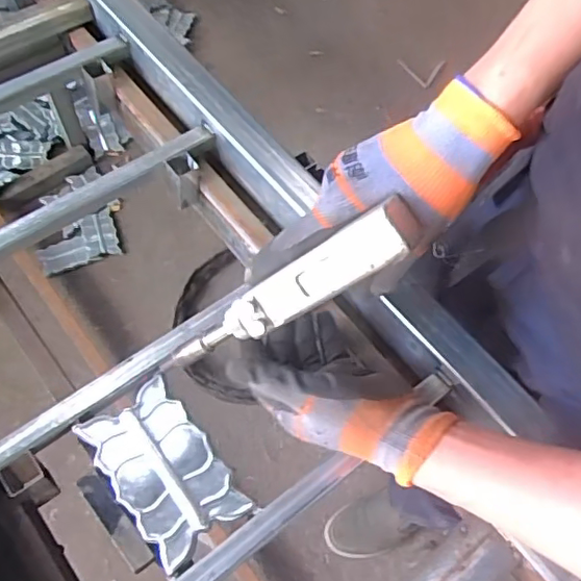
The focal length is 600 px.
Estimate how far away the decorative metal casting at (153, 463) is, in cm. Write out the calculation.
Endpoints: (92, 417), (190, 561)
Real span: about 13.5 cm
Span in the image = sqrt((190 - 92)^2 + (561 - 417)^2) = 174 px
Depth = focal length * real span / span in the image = 600 * 13.5 / 174 = 46.6 cm
